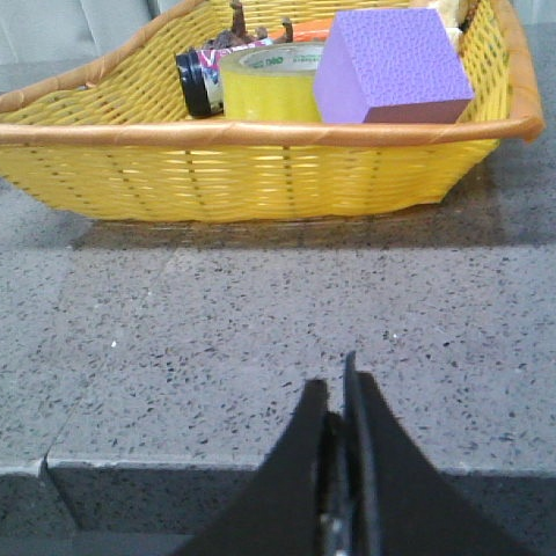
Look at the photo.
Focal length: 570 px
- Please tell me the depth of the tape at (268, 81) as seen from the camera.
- The z-distance from the camera to the tape at (268, 81) is 0.351 m.
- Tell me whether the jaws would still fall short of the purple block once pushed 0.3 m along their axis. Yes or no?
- No.
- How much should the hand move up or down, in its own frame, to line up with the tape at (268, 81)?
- In the gripper's own frame, the vertical correction needed to align with the tape at (268, 81) is 0.053 m up.
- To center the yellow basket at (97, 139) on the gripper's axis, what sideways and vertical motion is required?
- To center the yellow basket at (97, 139) on the tool axis, the gripper moves 0.113 m left and 0.031 m up.
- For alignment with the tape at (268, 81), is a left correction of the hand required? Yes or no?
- Yes.
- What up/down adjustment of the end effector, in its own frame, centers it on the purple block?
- Seen from the wrist camera, the purple block sits off the gripper axis vertically, at 0.062 m up.
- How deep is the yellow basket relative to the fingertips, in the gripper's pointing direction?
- The yellow basket lies ahead of the gripper tips, along the gripper axis, by 0.174 m.
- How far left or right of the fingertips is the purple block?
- To line the gripper up with the purple block, it needs to move 0.027 m right.
